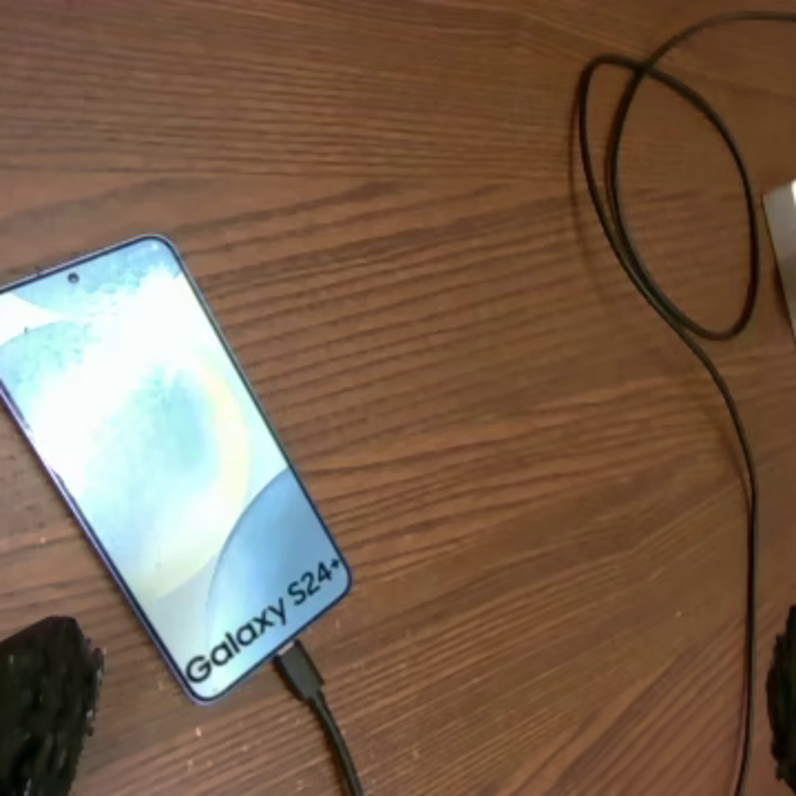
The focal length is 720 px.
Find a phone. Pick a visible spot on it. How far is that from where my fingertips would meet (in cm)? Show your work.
Where the fingertips would meet: pixel (432, 653), depth ≈ 9.5 cm
Phone: pixel (96, 341), depth ≈ 24.7 cm
Forward = object depth - fingertip depth = 24.7 - 9.5 = 15.2 cm
Right of the fingertips ≈ -11.7 cm
Down from the fingertips ≈ -5.4 cm
Straight-line distance = √(forward² + right² + down²) = √(15.2² + (-11.7)² + (-5.4)²) = 19.9 cm
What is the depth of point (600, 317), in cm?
42.1
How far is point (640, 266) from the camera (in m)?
0.443
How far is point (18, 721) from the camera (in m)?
0.079
